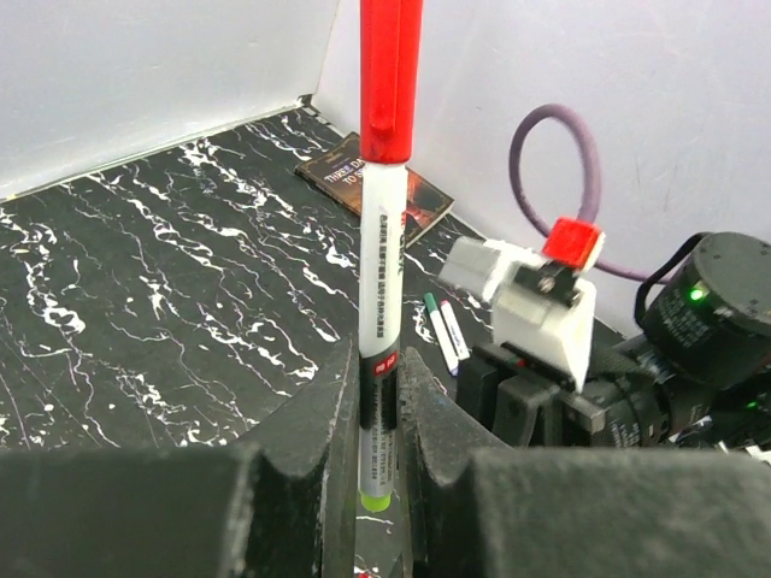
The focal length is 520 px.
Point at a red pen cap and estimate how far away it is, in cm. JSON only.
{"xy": [382, 111], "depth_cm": 10.0}
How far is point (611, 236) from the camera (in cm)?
75.0
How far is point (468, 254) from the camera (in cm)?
23.5
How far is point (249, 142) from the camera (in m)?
0.794
